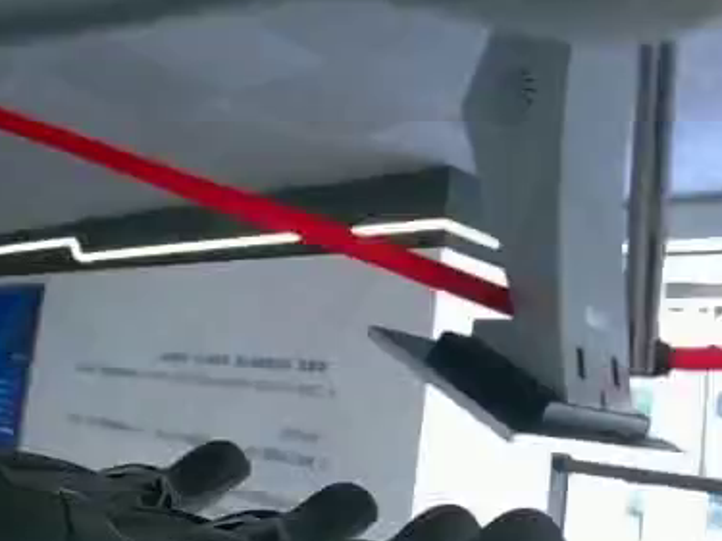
please estimate depth for the spot at [214, 262]
Roughly is fine. Reply in plain English. Answer: Depth: 410 cm.
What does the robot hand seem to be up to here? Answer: Possibly reaching toward a grey stand
how far away is the spot at [214, 262] from the grey sensor stand near [561, 230]
Roughly is fine. Reply in plain English. Answer: About 307 cm apart.
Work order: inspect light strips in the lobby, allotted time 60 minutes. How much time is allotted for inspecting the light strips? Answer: 60 minutes
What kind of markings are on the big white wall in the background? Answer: Blurry lines of grey text
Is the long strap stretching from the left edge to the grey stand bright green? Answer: No, the long strap is red.
